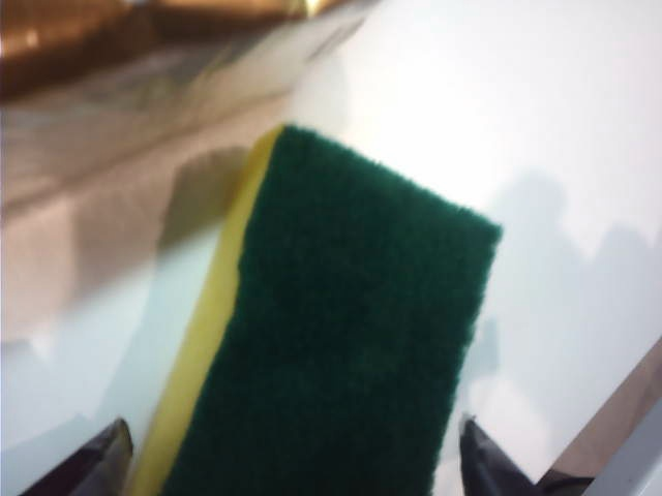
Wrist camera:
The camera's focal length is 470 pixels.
Give an estimate of the distance between the spot at pixel 605,138 and the spot at pixel 393,401. Give it in mm. Roughly is fine.
I get 153 mm.

How much larger is the depth of the spot at pixel 535,188 than that of the spot at pixel 83,94? Give it in mm. Roughly is fine.
117 mm farther.

For this photo, is the spot at pixel 393,401 or the spot at pixel 605,138 closer to the camera?
The spot at pixel 393,401 is closer to the camera.

Now find how far the spot at pixel 299,225 is from the spot at pixel 83,94. Give it in mm. Roughly is fine.
I get 51 mm.

is the spot at pixel 250,220 closer than 180 mm to the camera
Yes or no?
yes

